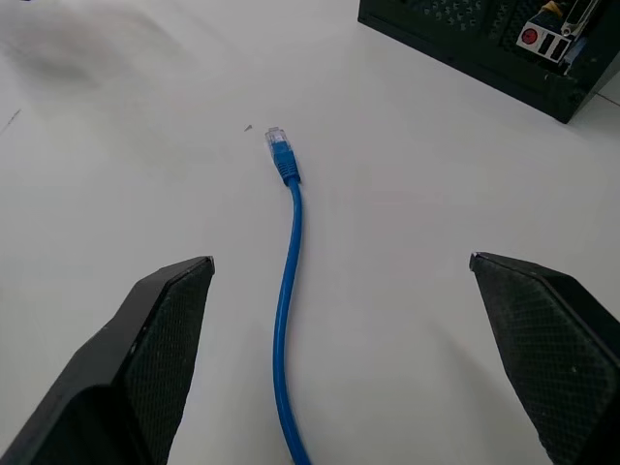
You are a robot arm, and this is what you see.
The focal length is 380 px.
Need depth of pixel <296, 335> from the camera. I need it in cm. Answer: about 15.6 cm
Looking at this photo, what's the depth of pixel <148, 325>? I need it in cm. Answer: about 6.6 cm
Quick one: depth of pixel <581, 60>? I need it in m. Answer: about 0.221 m
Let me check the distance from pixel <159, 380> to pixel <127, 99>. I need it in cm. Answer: about 24.0 cm
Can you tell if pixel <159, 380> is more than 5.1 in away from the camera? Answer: no
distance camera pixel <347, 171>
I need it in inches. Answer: about 8.5 in
